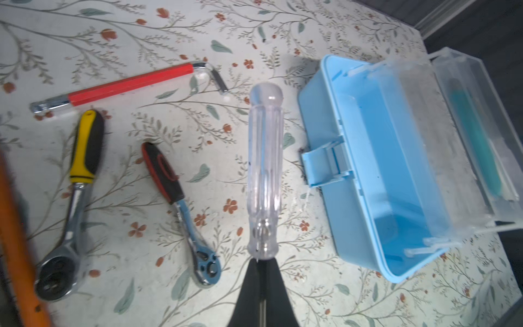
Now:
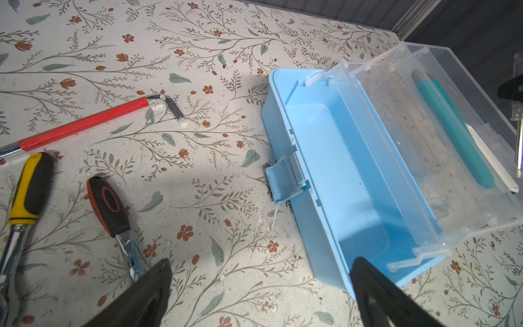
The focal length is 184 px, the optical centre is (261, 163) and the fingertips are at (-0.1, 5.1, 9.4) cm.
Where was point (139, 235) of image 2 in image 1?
[189, 204]
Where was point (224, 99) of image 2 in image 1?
[264, 77]
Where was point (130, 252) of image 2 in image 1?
[187, 220]
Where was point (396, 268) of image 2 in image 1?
[412, 254]
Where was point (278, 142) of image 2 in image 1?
[317, 129]
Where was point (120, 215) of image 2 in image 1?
[176, 184]
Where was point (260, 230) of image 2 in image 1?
[294, 210]
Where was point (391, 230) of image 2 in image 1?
[401, 221]
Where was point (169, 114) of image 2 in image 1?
[212, 85]
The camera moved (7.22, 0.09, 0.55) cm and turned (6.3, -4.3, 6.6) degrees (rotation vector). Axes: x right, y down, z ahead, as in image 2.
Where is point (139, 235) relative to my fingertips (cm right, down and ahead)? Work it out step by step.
Match in image 1: (189, 204)
Lens distortion: small
Corrected for the turn = (189, 204) rotated by (-6.3, 4.3, -6.6) degrees = (209, 232)
Shift in x = 209 - 139 = 70 px
Pixels from centre = 209 - 261 = -52 px
Depth = (focal length · move right - pixels from centre · move ahead) / shift = (184 · 7.22 - (-52) · 0.55) / 70 = (1328.48 - (-28.6)) / 70 = 1357.08 / 70 = 19.4 cm
Right of the camera ≈ -13.0 cm
Down from the camera ≈ 7.1 cm
Offset = (right, down, depth) - fingertips = (-13.0, 7.1, 19.4) - (-0.1, 5.1, 9.4) = (-12.9, 2.0, 10.0) cm
Between the fingers? no
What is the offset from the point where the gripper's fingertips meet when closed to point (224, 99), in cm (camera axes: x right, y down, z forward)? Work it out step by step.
Match in image 1: (264, 77)
Lens distortion: small
Corrected for the turn = (264, 77) rotated by (-6.3, 4.3, -6.6) degrees = (269, 100)
Shift in x = 269 - 224 = 45 px
Pixels from centre = 269 - 261 = 8 px
Depth = (focal length · move right - pixels from centre · move ahead) / shift = (184 · 7.22 - 8 · 0.55) / 45 = (1328.48 - 4.4) / 45 = 1324.08 / 45 = 29.4 cm
Right of the camera ≈ -6.0 cm
Down from the camera ≈ -9.5 cm
Offset = (right, down, depth) - fingertips = (-6.0, -9.5, 29.4) - (-0.1, 5.1, 9.4) = (-5.9, -14.6, 20.0) cm
Between the fingers? no
